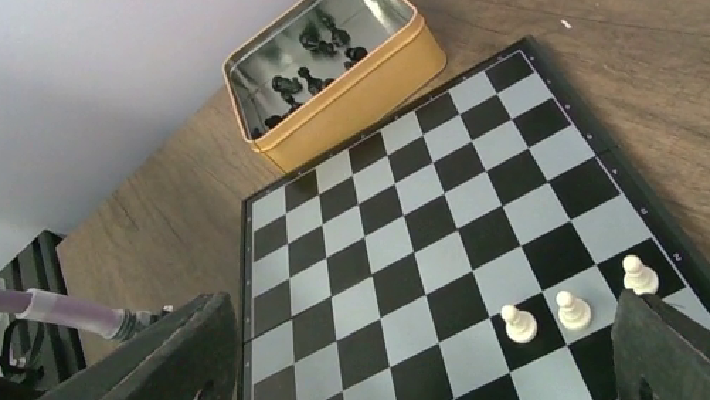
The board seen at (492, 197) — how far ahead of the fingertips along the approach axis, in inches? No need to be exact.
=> 9 in
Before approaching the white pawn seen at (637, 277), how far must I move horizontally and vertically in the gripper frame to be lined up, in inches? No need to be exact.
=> Right by 4 in; down by 4 in
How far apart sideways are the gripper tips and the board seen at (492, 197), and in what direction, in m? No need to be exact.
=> Right by 0.04 m
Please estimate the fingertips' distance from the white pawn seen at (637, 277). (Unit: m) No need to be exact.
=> 0.20 m
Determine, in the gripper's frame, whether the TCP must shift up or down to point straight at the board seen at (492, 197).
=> Down
